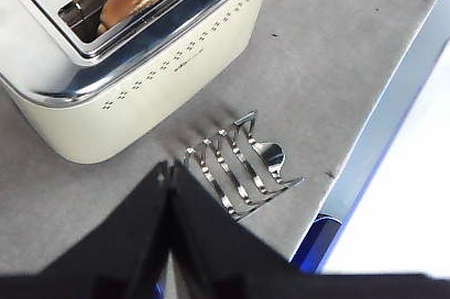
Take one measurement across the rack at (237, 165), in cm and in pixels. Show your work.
True span ≈ 8.5 cm
Edges: (214, 131), (264, 203)
Apparent span = sqrt((264 - 214)^2 + (203 - 131)^2) = 88 px
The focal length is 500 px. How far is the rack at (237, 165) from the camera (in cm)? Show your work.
Depth = focal length * true span / apparent span = 500 * 8.5 / 88 = 48.3 cm
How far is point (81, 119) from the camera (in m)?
0.36
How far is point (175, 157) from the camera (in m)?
0.50
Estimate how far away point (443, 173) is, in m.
0.50
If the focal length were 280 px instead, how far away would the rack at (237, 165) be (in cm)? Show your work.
Depth = focal length * true span / apparent span = 280 * 8.5 / 88 = 27.0 cm
